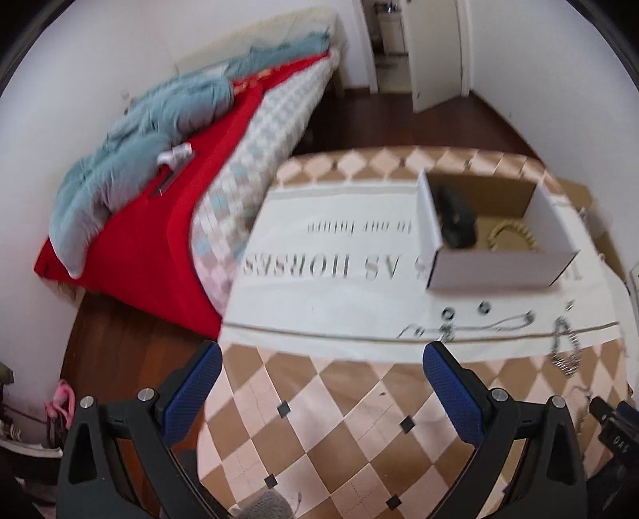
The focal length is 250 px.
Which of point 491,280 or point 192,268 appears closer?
point 491,280

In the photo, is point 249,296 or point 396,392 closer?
point 396,392

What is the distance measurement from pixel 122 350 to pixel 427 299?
1.287m

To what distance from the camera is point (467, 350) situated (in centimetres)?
20.6

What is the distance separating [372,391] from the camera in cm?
21.0

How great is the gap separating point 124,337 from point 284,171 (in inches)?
44.47

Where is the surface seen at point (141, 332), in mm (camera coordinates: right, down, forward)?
(-829, 283, 878)

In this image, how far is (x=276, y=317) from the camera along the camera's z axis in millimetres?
276

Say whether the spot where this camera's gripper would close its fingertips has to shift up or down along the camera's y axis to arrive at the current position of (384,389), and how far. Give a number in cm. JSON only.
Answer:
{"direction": "down", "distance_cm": 7.8}

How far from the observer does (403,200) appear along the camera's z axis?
333 millimetres

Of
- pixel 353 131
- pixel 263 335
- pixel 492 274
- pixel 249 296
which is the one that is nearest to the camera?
pixel 492 274

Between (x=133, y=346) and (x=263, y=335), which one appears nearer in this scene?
(x=263, y=335)

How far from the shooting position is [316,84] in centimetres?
87.8

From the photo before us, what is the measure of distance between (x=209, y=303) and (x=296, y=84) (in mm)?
918

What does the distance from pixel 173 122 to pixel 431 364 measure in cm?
84.9

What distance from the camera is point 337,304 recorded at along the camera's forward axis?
0.269 meters

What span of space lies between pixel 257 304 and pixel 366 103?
196.8 cm

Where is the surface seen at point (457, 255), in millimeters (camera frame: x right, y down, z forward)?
(121, -14, 195)

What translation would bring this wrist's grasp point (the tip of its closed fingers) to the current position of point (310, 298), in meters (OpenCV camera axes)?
(-0.012, -0.004, 0.150)

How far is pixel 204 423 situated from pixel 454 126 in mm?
1830

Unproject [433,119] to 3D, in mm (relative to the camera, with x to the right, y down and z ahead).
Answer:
(769, -1033, 1317)

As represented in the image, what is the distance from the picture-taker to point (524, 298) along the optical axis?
8.42 inches

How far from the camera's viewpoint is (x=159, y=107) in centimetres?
54.9

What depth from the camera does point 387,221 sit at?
0.318 meters

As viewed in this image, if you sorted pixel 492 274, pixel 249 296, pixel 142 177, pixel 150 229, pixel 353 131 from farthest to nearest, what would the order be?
pixel 353 131 > pixel 142 177 > pixel 150 229 > pixel 249 296 > pixel 492 274

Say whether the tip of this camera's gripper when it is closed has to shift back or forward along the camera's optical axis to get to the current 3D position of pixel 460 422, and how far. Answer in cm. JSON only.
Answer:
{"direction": "back", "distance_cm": 6.5}

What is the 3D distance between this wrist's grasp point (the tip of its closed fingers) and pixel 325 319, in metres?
0.133
